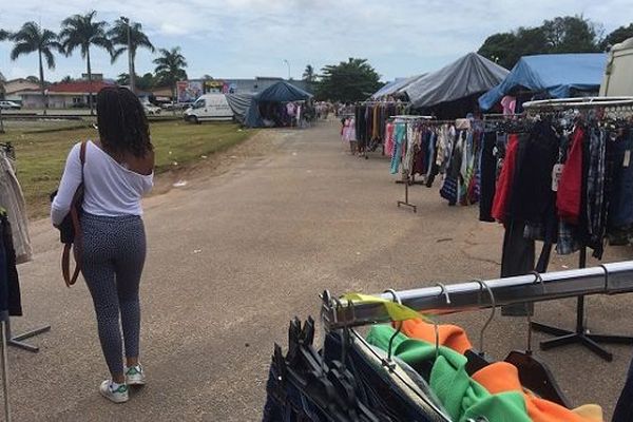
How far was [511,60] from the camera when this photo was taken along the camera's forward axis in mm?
65375

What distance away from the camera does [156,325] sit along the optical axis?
5051mm

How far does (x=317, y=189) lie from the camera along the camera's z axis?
12562 millimetres

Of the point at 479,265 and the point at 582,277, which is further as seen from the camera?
the point at 479,265

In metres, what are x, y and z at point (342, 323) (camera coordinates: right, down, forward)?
(0.07, 0.29, 1.54)

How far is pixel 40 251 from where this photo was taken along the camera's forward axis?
7645mm

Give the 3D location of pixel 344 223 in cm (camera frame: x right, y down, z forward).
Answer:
(43, 19, 909)

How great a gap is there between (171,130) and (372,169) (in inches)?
877

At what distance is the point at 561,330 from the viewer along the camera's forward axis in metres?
4.71

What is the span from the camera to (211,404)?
3793mm

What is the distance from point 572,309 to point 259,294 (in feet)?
9.50

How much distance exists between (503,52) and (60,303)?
224ft

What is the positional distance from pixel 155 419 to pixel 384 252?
417 cm

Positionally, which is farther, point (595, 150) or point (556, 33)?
point (556, 33)

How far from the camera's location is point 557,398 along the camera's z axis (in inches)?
67.3

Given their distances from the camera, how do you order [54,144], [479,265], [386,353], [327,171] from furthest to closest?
1. [54,144]
2. [327,171]
3. [479,265]
4. [386,353]

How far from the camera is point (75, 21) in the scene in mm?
65500

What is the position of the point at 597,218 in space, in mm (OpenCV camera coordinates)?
(2022, 57, 4277)

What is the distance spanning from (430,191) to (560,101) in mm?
7381

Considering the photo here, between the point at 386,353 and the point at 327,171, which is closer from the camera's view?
the point at 386,353

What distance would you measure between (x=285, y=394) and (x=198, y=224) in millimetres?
7596

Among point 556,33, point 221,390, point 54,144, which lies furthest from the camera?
point 556,33

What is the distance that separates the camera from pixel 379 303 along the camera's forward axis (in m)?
1.55
